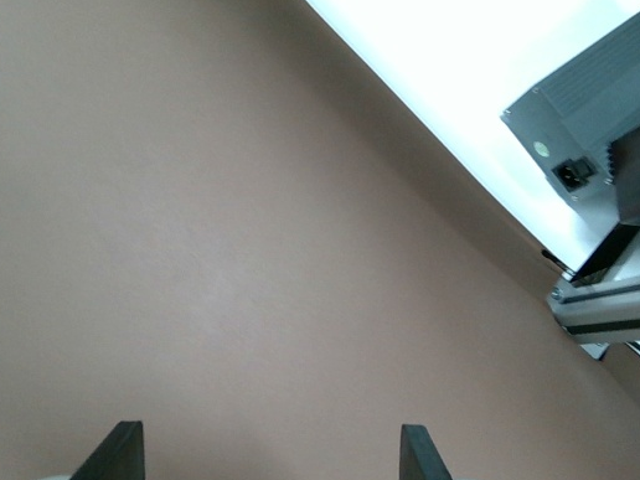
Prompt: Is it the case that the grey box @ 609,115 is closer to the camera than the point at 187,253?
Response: no

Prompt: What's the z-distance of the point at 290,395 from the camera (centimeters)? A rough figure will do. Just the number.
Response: 39

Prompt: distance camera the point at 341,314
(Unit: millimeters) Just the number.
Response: 413

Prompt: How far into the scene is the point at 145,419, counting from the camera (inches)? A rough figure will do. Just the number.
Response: 14

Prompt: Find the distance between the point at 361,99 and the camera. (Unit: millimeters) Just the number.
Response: 470

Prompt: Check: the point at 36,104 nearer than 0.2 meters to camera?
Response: no

